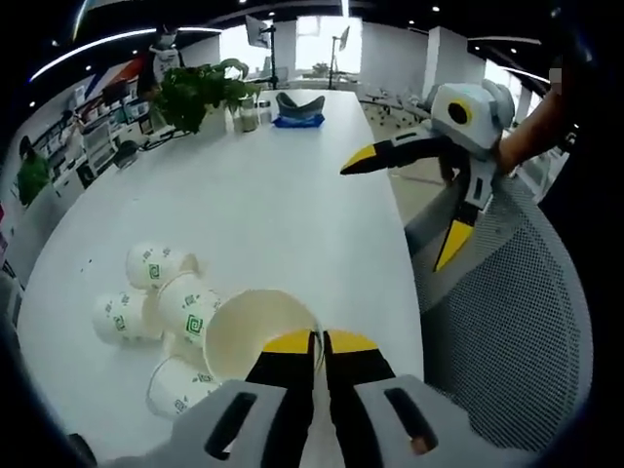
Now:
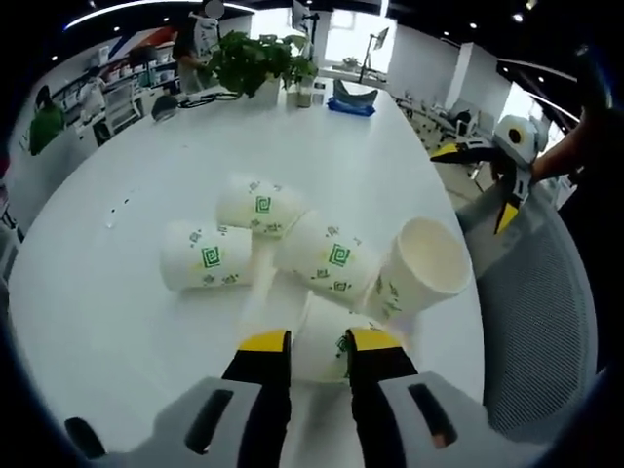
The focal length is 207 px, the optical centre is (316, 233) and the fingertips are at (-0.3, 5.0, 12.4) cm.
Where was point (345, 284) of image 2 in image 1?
[202, 349]
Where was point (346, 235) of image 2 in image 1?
[206, 300]
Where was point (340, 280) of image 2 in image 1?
[200, 347]
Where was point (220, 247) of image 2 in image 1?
[124, 315]
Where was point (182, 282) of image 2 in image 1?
[111, 341]
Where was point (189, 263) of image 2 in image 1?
[110, 328]
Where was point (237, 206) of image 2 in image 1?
[139, 273]
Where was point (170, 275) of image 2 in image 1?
[105, 335]
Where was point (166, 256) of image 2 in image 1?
[96, 323]
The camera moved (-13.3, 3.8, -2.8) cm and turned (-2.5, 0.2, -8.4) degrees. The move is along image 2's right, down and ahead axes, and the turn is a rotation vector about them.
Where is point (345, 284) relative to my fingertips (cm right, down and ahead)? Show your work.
Match in image 1: (202, 349)
Lens distortion: too large to triangulate
Estimated depth ≈ 17.1 cm
Right of the camera = (x − centre x) × depth ÷ focal length = (345 − 316) × 17.1 ÷ 207 = 2.4 cm
Down from the camera = (y − centre y) × depth ÷ focal length = (284 − 233) × 17.1 ÷ 207 = 4.2 cm
From the fingertips = (right, down, depth) − fingertips = (2.4, 4.2, 17.1) − (-0.3, 5.0, 12.4) = (2.7, -0.8, 4.7) cm
Would closing now pinch that exact spot? no
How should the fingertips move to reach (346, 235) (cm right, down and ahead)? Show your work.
Match in image 1: (206, 300)
Lens distortion: too large to triangulate
Estimated depth ≈ 18.6 cm
Right of the camera = (x − centre x) × depth ÷ focal length = (346 − 316) × 18.6 ÷ 207 = 2.7 cm
Down from the camera = (y − centre y) × depth ÷ focal length = (235 − 233) × 18.6 ÷ 207 = 0.2 cm
From the fingertips = (right, down, depth) − fingertips = (2.7, 0.2, 18.6) − (-0.3, 5.0, 12.4) = (3.0, -4.8, 6.2) cm
Would closing now pinch that exact spot? no
